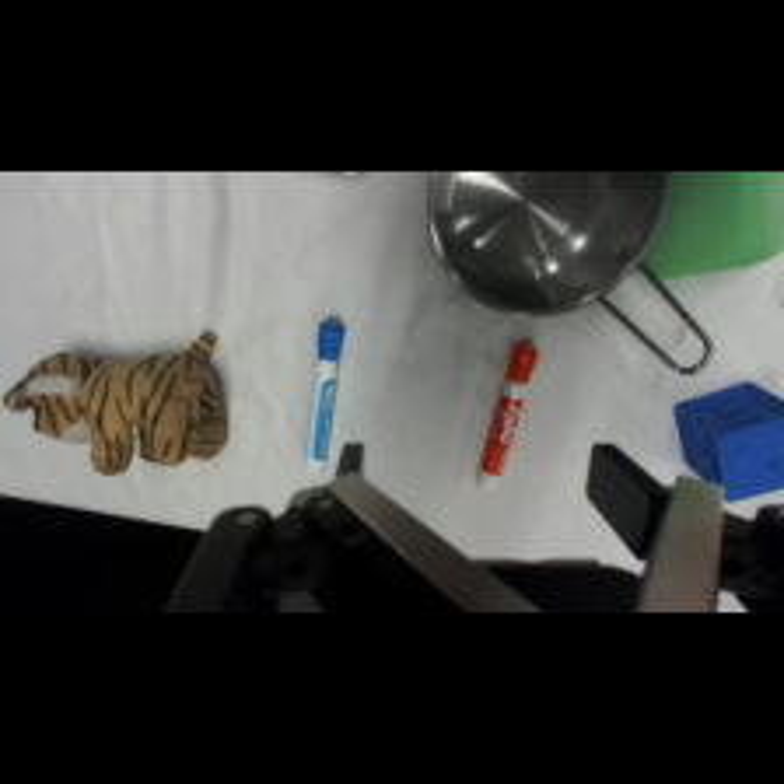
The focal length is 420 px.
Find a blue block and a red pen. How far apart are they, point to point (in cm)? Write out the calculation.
Blue block: at (733, 439), depth ~ 28.0 cm
Red pen: at (523, 362), depth ~ 29.8 cm
Offset in the image plane ~ 14.3 cm
Depth offset = 29.8 - 28.0 = 1.8 cm
Straight-line distance = sqrt(offset in the image plane**2 + depth offset**2) = sqrt(14.3**2 + 1.8**2) = 14.4 cm
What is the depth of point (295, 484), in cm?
36.2
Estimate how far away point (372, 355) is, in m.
0.32
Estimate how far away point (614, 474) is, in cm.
13.0
